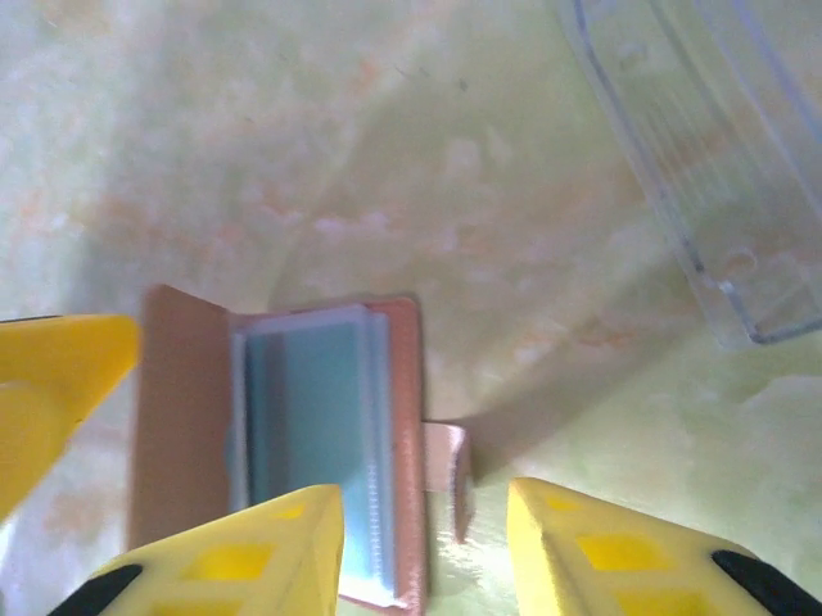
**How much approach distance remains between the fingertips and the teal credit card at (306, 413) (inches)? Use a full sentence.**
The forward distance from the fingertips along the gripper's pointing direction to the teal credit card at (306, 413) is 3.3in.

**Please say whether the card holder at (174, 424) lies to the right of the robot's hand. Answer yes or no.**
No

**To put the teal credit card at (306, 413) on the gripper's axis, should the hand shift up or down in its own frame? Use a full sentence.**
In the gripper's own frame, pointing straight at the teal credit card at (306, 413) requires the gripper to move down.

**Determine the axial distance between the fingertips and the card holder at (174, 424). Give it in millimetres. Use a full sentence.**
Along where the gripper points, the separation between its tips and the card holder at (174, 424) is 78mm.

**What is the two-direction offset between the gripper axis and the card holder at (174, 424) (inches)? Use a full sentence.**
Aligning the claw with the card holder at (174, 424) in gripper coordinates takes 3.5in to the left and 1.7in down.

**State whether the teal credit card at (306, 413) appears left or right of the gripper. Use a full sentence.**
Aligning the TCP with the teal credit card at (306, 413) requires a shift to the left.

